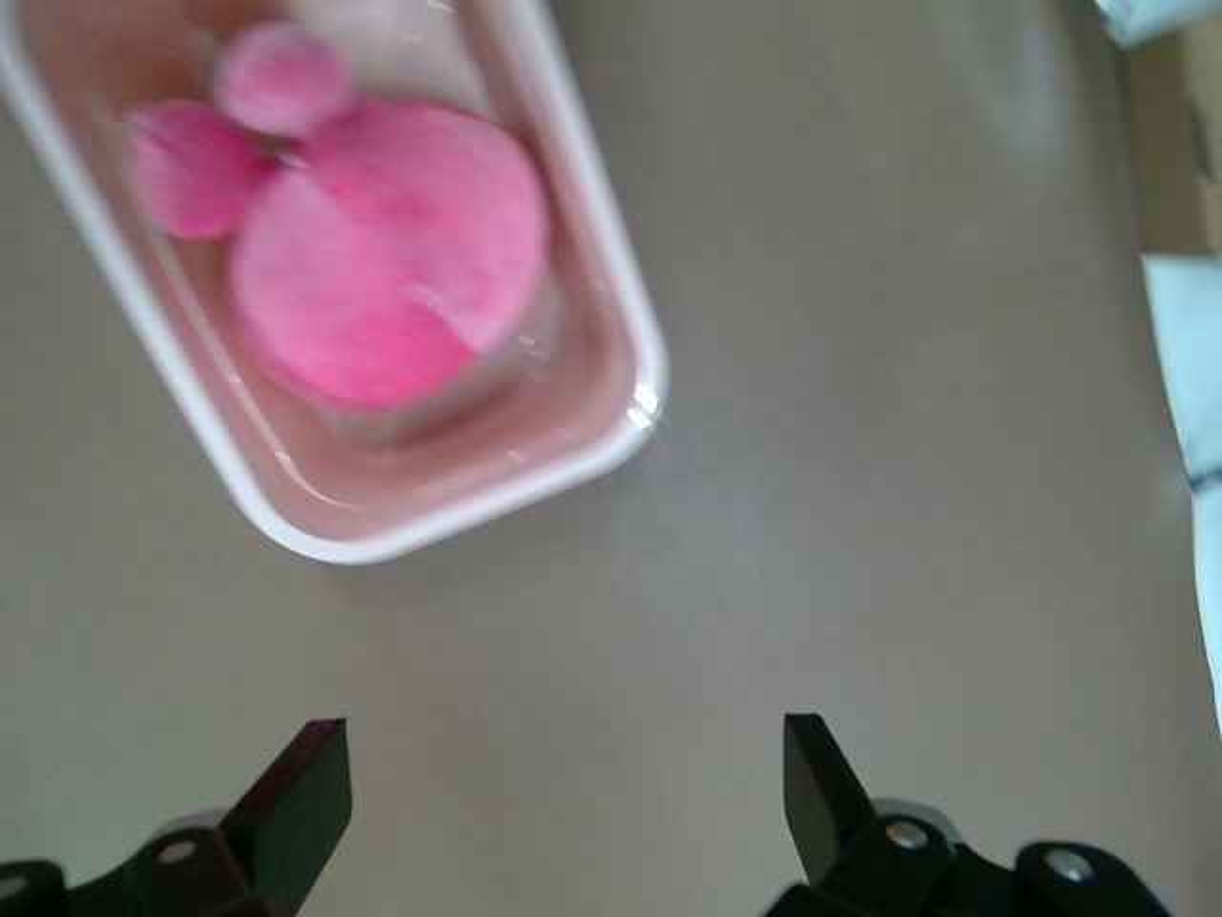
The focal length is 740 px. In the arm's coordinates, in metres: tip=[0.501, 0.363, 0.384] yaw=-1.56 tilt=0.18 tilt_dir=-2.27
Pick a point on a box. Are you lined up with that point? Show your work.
Box: at (613, 413)
Going straight down, the gripper lands at: (526, 463)
Offset right in the image ≈ 0.049 m
Offset up in the image ≈ 0.026 m
Image right, in the arm's axes = (cos(yaw), sin(yaw)) = (cos(-1.56), sin(-1.56)) = (0.011, -1.000)
Image up, in the arm's axes = (-sin(yaw), cos(yaw)) = (1.000, 0.011)
Move = offset right * image right + offset up * image up = 0.049 * (0.011, -1.000) + 0.026 * (1.000, 0.011) = (0.027, -0.049) m
New position = tip + move = (0.501, 0.363) + (0.027, -0.049) = (0.528, 0.314) m
Distance to move = sqrt(0.027^2 + (-0.049)^2) = 0.056 m
Lined up (within 0.02 m)? 0.056 >= 0.02, so no
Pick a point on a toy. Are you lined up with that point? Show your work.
Toy: at (382, 249)
Going straight down, the gripper lands at: (526, 463)
Offset right in the image ≈ -0.065 m
Offset up in the image ≈ 0.114 m
Image right, in the arm's axes = (cos(yaw), sin(yaw)) = (cos(-1.56), sin(-1.56)) = (0.011, -1.000)
Image up, in the arm's axes = (-sin(yaw), cos(yaw)) = (1.000, 0.011)
Move = offset right * image right + offset up * image up = -0.065 * (0.011, -1.000) + 0.114 * (1.000, 0.011) = (0.113, 0.066) m
New position = tip + move = (0.501, 0.363) + (0.113, 0.066) = (0.614, 0.429) m
Distance to move = sqrt(0.113^2 + 0.066^2) = 0.131 m
Lined up (within 0.02 m)? 0.131 >= 0.02, so no
